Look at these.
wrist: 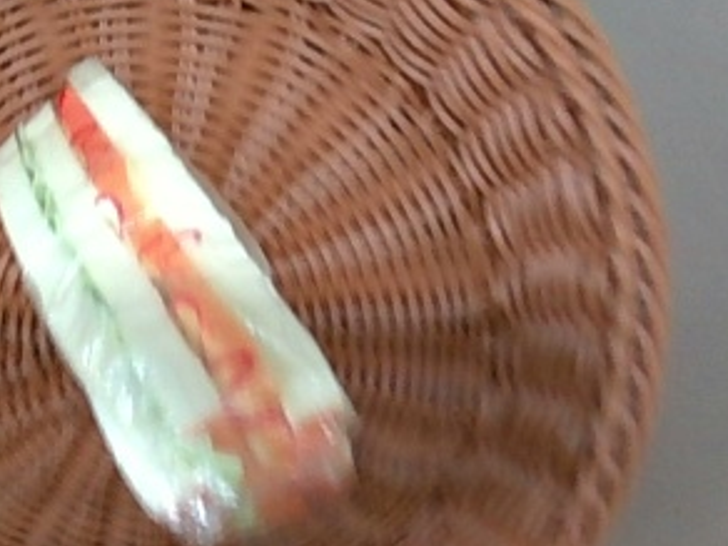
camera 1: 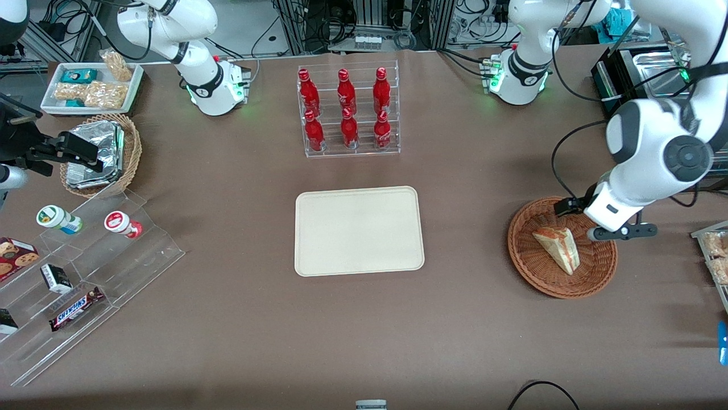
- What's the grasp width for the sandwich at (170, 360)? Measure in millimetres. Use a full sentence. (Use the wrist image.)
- The sandwich at (170, 360) is roughly 53 millimeters across.
